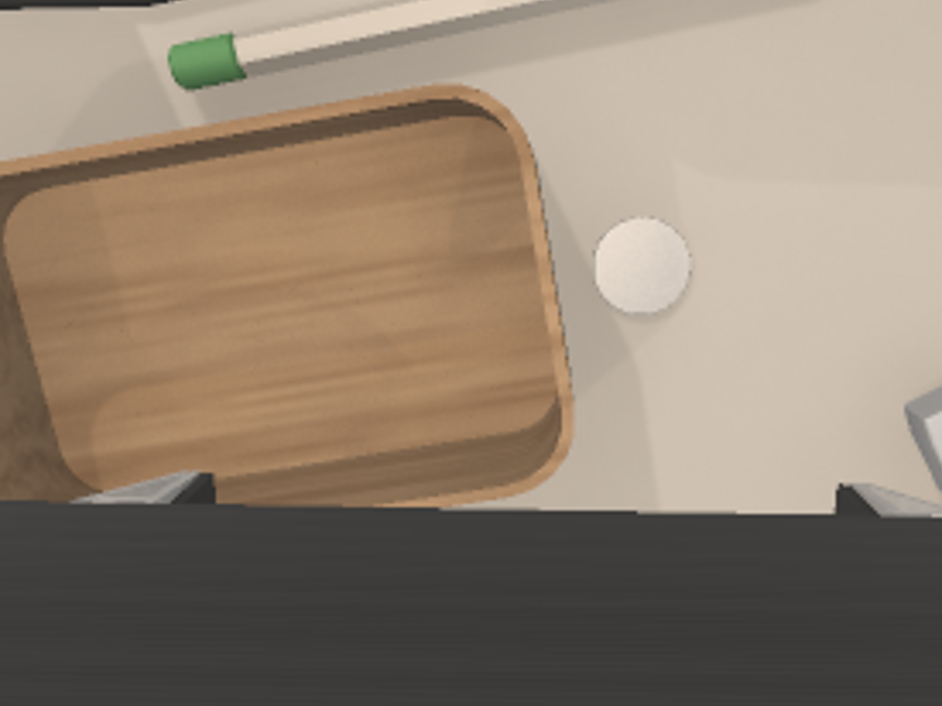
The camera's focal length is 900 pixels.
1. Work out where to send the fingers, relative to themselves, to reach the coin. (Unit: centimetres)
2.5 right, 2.9 up, 6.3 forward
2. Which side of the fingers is the tray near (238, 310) on, and how far over? (Unit: centimetres)
6.4 left
3. what's the forward distance to the tray from the fingertips along the gripper's pointing direction
(Unit: centimetres)
6.3
4. wrist cam: the tray above or below the jaws' center line, how far
(Unit: centimetres)
1.9 up
